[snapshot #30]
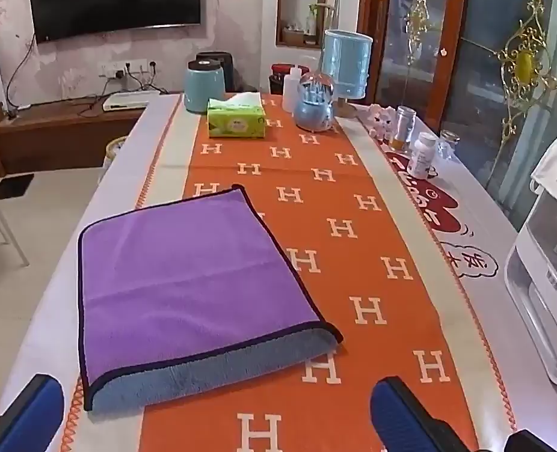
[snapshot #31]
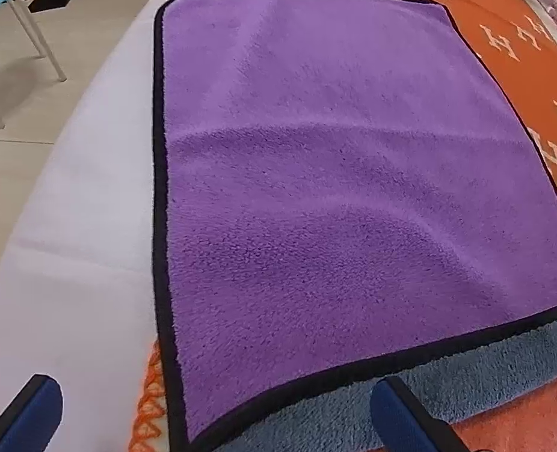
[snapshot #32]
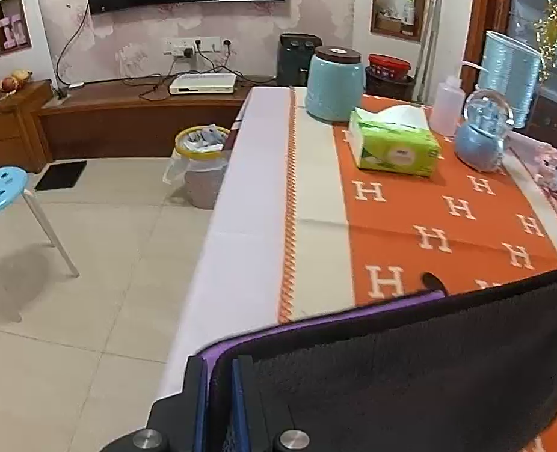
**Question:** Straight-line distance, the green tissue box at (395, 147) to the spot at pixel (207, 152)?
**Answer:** Roughly 107.5 cm.

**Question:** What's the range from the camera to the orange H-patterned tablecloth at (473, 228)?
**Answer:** Roughly 50.3 cm.

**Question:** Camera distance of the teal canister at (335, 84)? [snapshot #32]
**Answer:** Roughly 66.2 cm.

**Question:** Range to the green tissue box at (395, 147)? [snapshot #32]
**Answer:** Roughly 55.8 cm.

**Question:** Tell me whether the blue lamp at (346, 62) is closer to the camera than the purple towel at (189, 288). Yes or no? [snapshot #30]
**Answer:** No.

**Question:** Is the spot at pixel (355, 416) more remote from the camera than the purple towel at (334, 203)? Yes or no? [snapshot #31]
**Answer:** No.

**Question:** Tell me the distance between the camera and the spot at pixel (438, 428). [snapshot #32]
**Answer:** Roughly 16.8 cm.

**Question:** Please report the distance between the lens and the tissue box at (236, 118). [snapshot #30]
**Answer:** Roughly 83.8 cm.

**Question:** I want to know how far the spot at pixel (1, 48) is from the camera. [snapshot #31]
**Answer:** Roughly 129.0 cm.

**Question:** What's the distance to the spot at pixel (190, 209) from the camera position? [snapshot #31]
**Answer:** Roughly 17.3 cm.

